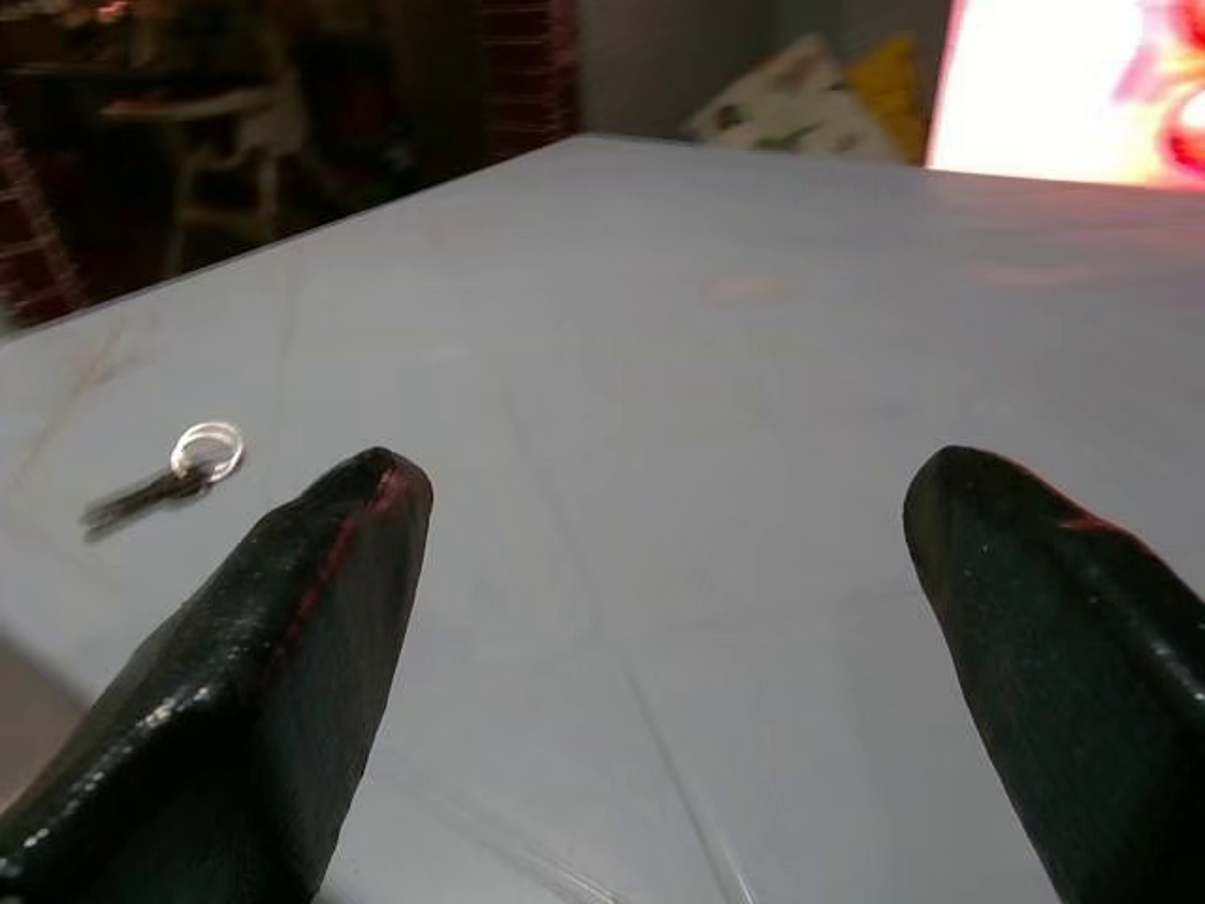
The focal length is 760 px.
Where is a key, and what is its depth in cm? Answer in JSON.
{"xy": [208, 452], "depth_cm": 33.3}
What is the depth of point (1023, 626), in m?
0.075
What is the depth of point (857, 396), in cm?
35.5
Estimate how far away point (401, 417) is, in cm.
35.3
